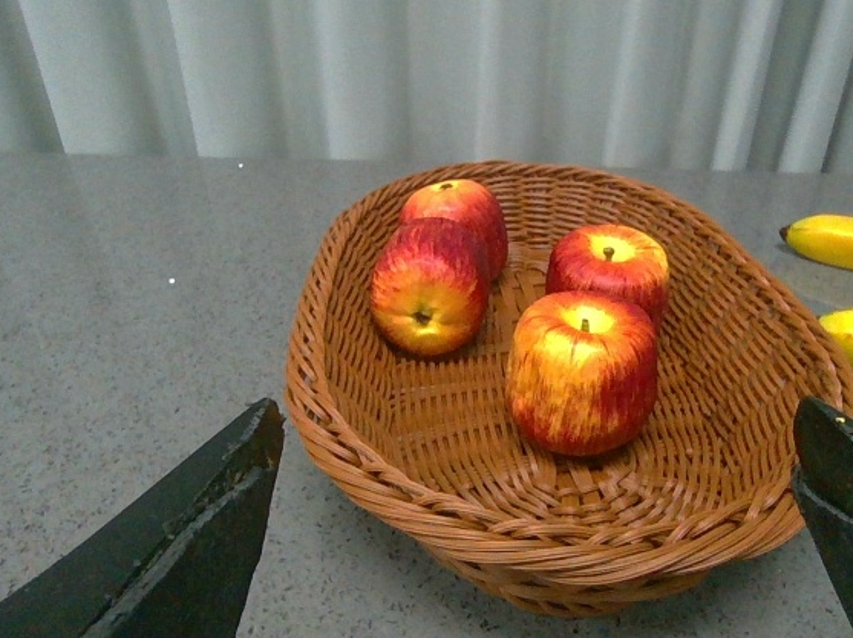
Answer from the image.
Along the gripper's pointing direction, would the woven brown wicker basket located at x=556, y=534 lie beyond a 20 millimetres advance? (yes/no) Yes.
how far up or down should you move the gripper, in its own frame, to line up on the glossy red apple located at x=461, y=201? 74 millimetres down.
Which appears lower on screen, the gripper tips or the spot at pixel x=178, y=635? The spot at pixel x=178, y=635.
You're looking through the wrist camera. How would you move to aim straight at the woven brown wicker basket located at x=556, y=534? 15 millimetres right and 82 millimetres down.
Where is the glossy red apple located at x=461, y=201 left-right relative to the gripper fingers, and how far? 15 millimetres left.
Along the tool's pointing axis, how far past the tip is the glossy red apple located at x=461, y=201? About 265 millimetres.
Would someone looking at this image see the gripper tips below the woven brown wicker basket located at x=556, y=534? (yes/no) No.
